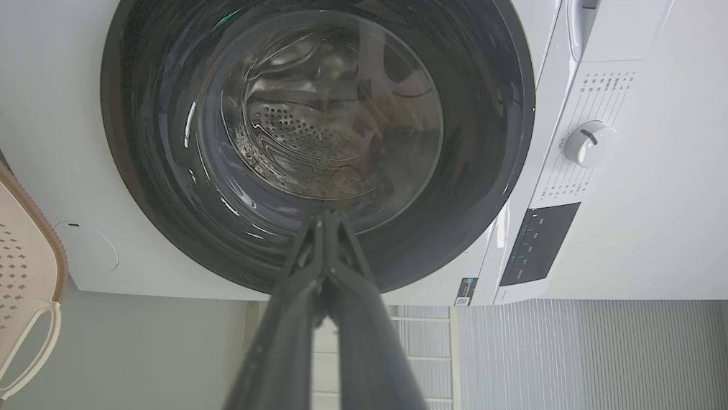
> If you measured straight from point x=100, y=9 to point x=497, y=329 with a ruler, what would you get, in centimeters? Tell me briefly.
The actual distance between point x=100, y=9 and point x=497, y=329 is close to 222.6 cm.
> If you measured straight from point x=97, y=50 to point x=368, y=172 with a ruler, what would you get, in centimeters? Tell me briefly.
The actual distance between point x=97, y=50 and point x=368, y=172 is close to 36.5 cm.
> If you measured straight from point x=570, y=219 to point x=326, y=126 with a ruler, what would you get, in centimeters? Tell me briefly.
The actual distance between point x=570, y=219 and point x=326, y=126 is close to 38.1 cm.
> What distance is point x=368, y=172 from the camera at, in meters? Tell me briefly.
Point x=368, y=172 appears at a camera distance of 0.514 m.
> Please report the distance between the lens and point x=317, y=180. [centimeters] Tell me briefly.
In camera coordinates, point x=317, y=180 has a depth of 53.5 cm.
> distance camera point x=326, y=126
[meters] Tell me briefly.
Looking through the camera, point x=326, y=126 is about 0.490 m away.
